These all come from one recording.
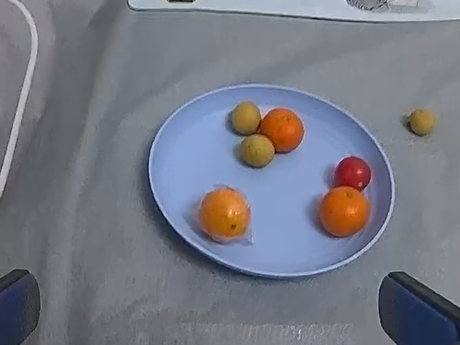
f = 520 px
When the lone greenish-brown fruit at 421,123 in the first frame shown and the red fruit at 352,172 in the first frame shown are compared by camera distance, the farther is the lone greenish-brown fruit.
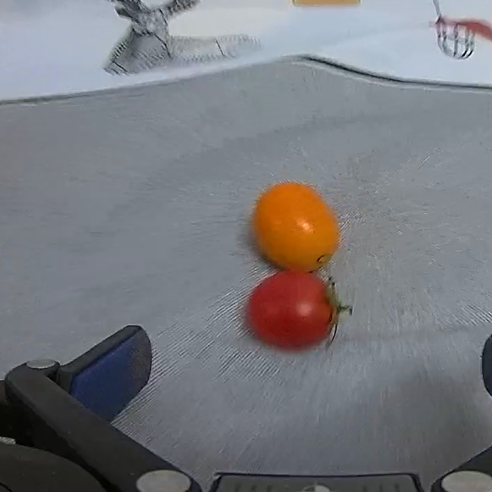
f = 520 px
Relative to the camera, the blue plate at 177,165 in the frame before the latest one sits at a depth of 42.7cm.
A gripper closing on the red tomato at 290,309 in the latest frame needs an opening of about 3.6cm.
